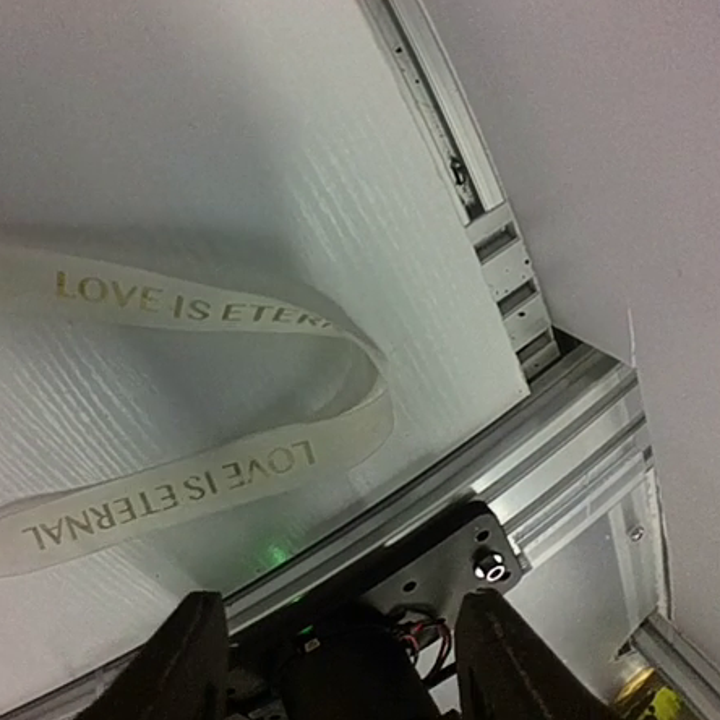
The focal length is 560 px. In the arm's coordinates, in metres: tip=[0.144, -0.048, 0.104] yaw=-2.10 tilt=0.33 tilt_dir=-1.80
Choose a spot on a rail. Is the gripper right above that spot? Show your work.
Rail: at (547, 433)
Going straight down, the gripper lands at: (244, 374)
Gap right in the picture ≈ 0.132 m
Gap up in the picture ≈ -0.047 m
Picture right, in the arm's axes = (cos(yaw), sin(yaw)) = (cos(-2.10), sin(-2.10)) = (-0.505, -0.863)
Picture up, in the arm's axes = (-sin(yaw), cos(yaw)) = (0.863, -0.505)
Move = gap right · picture right + gap up · picture up = 0.132 · (-0.505, -0.863) + (-0.047) · (0.863, -0.505) = (-0.107, -0.090) m
Target = tip + move = (0.144, -0.048) + (-0.107, -0.090) = (0.037, -0.138) m
Length of the move = √((-0.107)² + (-0.090)²) = 0.140 m
Lined up (within 0.02 m)? 0.140 ≥ 0.02, so no
